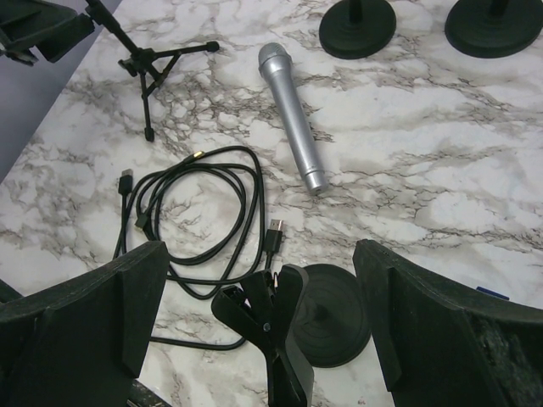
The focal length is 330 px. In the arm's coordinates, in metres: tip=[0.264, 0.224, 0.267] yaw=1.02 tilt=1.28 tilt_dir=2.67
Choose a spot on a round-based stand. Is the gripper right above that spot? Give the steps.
Round-based stand: at (331, 331)
Going straight down, the gripper lands at: (329, 305)
Offset right in the image ≈ 0.000 m
Offset up in the image ≈ -0.026 m
Image right, in the arm's axes = (cos(yaw), sin(yaw)) = (cos(1.02), sin(1.02)) = (0.523, 0.852)
Image up, in the arm's axes = (-sin(yaw), cos(yaw)) = (-0.852, 0.523)
Move = offset right · image right + offset up · image up = 0.000 · (0.523, 0.852) + (-0.026) · (-0.852, 0.523) = (0.022, -0.014) m
New position = tip + move = (0.264, 0.224) + (0.022, -0.014) = (0.286, 0.210) m
Distance to move = √(0.022² + (-0.014)²) = 0.026 m
Lined up (within 0.02 m)? 0.026 ≥ 0.02, so no
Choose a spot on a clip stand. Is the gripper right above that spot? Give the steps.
Clip stand: at (357, 27)
Going straight down, the gripper lands at: (329, 305)
Offset right in the image ≈ 0.072 m
Offset up in the image ≈ 0.375 m
Image right, in the arm's axes = (cos(yaw), sin(yaw)) = (cos(1.02), sin(1.02)) = (0.523, 0.852)
Image up, in the arm's axes = (-sin(yaw), cos(yaw)) = (-0.852, 0.523)
Move = offset right · image right + offset up · image up = 0.072 · (0.523, 0.852) + 0.375 · (-0.852, 0.523) = (-0.282, 0.257) m
New position = tip + move = (0.264, 0.224) + (-0.282, 0.257) = (-0.018, 0.481) m
Distance to move = √((-0.282)² + 0.257²) = 0.382 m
Lined up (within 0.02 m)? 0.382 ≥ 0.02, so no
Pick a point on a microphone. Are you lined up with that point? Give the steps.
Microphone: at (274, 59)
Going straight down, the gripper lands at: (329, 305)
Offset right in the image ≈ -0.045 m
Offset up in the image ≈ 0.323 m
Image right, in the arm's axes = (cos(yaw), sin(yaw)) = (cos(1.02), sin(1.02)) = (0.523, 0.852)
Image up, in the arm's axes = (-sin(yaw), cos(yaw)) = (-0.852, 0.523)
Move = offset right · image right + offset up · image up = -0.045 · (0.523, 0.852) + 0.323 · (-0.852, 0.523) = (-0.299, 0.131) m
New position = tip + move = (0.264, 0.224) + (-0.299, 0.131) = (-0.035, 0.355) m
Distance to move = √((-0.299)² + 0.131²) = 0.326 m
Lined up (within 0.02 m)? 0.326 ≥ 0.02, so no
